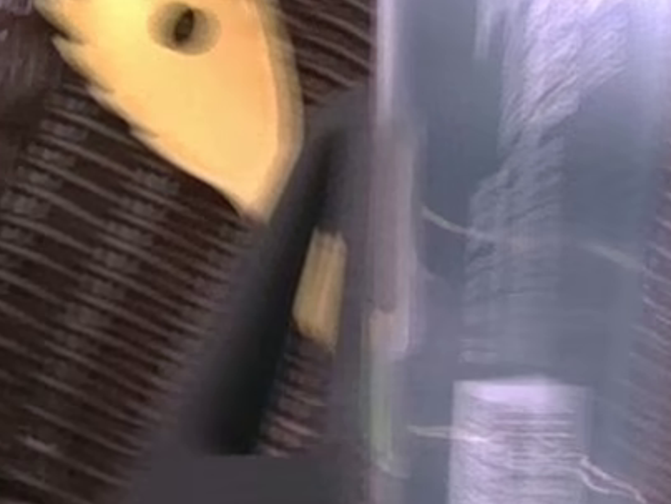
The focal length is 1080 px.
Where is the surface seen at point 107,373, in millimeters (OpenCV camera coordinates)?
(-45, 24, 226)

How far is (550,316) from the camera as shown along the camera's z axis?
15.5 centimetres

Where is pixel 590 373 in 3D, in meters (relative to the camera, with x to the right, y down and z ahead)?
(0.038, 0.018, 0.158)

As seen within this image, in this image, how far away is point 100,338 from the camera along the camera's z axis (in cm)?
22.7

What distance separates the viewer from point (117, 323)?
0.228 m

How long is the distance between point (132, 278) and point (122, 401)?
0.081 feet

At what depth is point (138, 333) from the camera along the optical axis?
0.227m

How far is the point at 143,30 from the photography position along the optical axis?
0.213 metres

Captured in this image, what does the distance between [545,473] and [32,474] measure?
10.8cm

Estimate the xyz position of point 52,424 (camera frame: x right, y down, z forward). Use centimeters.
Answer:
(-5.5, 3.4, 22.4)

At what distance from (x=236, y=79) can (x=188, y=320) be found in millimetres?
51

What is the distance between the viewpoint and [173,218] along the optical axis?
0.758ft

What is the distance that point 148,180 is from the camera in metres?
0.232

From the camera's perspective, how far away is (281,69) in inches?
8.60

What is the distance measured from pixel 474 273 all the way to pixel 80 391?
0.103 metres

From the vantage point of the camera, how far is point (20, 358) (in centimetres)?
22.6
